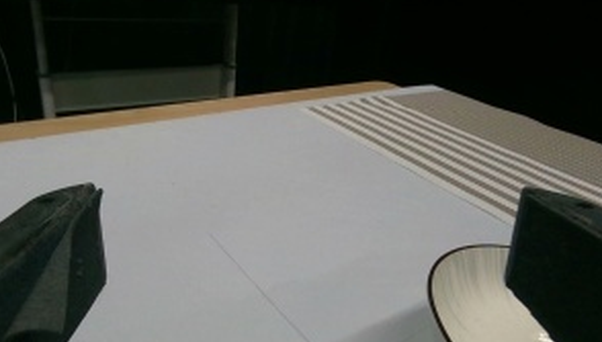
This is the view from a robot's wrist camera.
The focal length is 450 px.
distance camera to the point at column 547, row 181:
45.8 cm
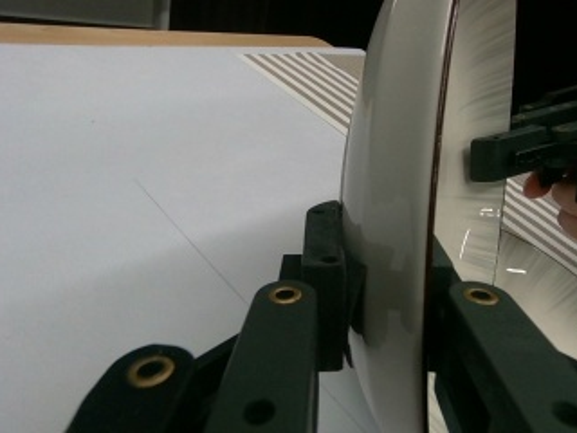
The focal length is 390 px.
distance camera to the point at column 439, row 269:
7.6 cm
